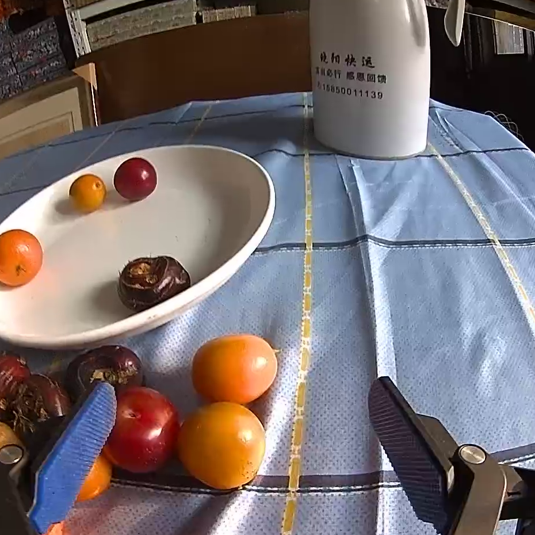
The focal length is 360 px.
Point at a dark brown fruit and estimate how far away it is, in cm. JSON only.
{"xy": [146, 282], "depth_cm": 19.5}
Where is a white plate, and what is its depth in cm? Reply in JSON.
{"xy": [207, 214], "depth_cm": 28.6}
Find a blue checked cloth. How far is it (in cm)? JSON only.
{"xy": [463, 276], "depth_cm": 20.7}
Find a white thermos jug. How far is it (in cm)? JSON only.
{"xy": [370, 30], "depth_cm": 25.7}
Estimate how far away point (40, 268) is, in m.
0.251
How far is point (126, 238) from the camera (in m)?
0.278
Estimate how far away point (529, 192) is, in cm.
25.8
